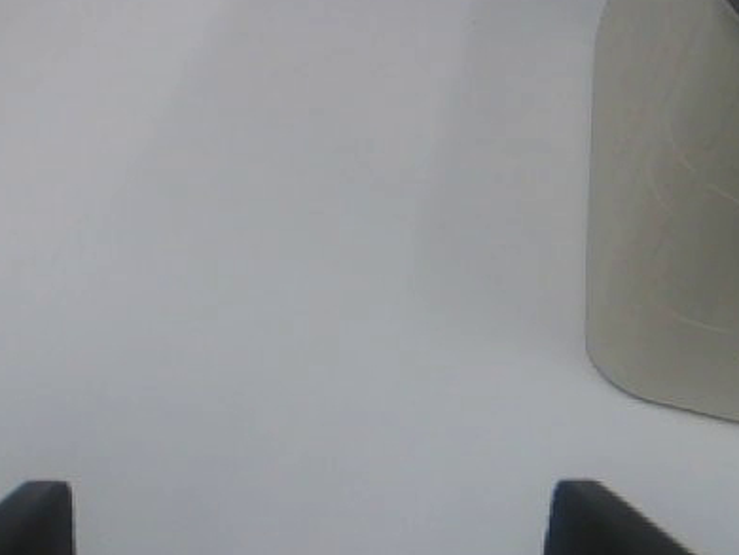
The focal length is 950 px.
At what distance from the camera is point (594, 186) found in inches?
20.64

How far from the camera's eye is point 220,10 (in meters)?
0.61

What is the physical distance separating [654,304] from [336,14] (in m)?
0.32

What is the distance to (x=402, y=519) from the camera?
0.40m

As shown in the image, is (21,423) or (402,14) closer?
(21,423)

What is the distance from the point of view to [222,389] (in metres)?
0.42

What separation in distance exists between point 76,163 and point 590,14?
0.36 metres

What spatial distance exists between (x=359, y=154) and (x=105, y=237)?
0.501 feet

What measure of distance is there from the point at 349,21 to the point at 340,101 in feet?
0.27

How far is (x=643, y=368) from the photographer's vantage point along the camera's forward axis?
1.435ft

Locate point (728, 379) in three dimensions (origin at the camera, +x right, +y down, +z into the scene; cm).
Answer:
(15.6, 4.5, 42.6)

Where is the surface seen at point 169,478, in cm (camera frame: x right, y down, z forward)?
(-8.4, 8.4, 39.1)

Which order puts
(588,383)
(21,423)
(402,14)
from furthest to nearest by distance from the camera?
1. (402,14)
2. (588,383)
3. (21,423)

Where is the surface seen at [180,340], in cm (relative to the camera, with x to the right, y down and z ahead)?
(-8.8, 2.9, 43.8)

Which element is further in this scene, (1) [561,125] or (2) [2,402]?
(1) [561,125]

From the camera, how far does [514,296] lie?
19.14 inches

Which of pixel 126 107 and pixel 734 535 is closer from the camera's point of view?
pixel 734 535

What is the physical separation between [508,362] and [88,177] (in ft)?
0.78

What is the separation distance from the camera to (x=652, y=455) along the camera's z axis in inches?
17.15

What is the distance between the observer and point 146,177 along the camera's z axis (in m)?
0.50

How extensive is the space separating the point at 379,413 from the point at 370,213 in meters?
0.13

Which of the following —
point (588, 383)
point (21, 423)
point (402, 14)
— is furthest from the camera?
point (402, 14)

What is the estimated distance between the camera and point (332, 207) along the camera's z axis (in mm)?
509
